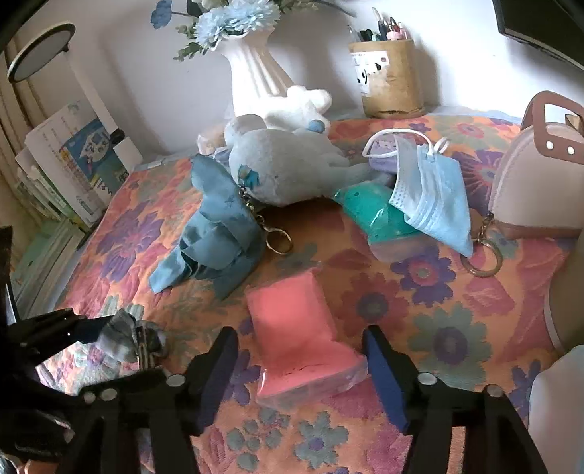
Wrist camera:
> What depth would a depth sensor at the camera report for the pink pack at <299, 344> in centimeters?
9.8 centimeters.
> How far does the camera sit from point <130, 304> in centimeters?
19.0 centimeters.
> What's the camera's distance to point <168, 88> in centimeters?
38.7 centimeters.
